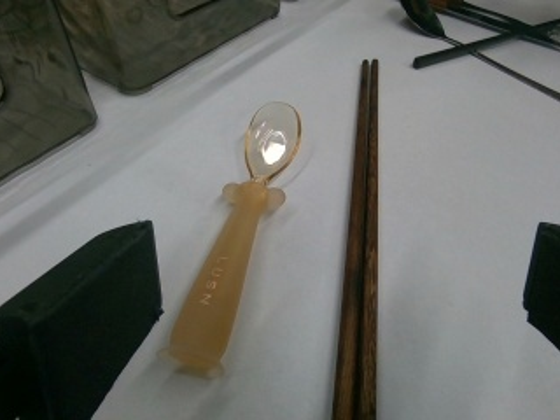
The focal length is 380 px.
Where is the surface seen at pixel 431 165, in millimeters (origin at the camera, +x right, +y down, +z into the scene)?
(81, -24, 198)

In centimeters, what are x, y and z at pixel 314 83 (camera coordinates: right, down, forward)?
(2.2, -8.0, 23.9)

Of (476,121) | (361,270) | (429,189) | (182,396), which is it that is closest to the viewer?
(182,396)

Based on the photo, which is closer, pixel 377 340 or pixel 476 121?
pixel 377 340

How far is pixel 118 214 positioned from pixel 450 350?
0.472ft

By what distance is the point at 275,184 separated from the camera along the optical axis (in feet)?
0.60

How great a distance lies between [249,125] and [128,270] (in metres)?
0.14

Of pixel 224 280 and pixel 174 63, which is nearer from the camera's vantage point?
pixel 224 280

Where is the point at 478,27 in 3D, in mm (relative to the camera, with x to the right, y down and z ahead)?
(170, -156, 311)

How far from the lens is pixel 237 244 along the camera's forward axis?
0.14 meters

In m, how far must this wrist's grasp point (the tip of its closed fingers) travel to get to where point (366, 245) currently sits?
0.05

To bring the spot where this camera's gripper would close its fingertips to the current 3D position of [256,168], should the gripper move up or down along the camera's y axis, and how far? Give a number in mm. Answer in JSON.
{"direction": "up", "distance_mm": 27}

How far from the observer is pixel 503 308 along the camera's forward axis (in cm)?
14.7

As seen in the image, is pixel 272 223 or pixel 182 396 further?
pixel 272 223

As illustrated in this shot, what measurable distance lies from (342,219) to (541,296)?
0.10m

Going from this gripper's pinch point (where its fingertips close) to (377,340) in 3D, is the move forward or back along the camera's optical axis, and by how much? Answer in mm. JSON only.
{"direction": "forward", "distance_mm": 22}

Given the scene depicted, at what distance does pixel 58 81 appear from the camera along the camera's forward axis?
172mm

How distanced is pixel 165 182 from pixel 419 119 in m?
0.15

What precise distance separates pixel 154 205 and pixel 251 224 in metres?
0.05

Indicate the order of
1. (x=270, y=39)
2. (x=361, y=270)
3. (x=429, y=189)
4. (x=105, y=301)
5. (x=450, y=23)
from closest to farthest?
(x=105, y=301) < (x=361, y=270) < (x=429, y=189) < (x=270, y=39) < (x=450, y=23)

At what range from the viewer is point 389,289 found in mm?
150

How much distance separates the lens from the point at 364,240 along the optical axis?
6.41 inches

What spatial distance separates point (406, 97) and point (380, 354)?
0.17 m

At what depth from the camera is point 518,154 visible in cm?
20.8

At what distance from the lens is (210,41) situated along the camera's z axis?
243 mm

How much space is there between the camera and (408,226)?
0.17 m

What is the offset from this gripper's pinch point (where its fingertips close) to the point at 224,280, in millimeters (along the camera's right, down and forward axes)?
(-37, 17, 20)
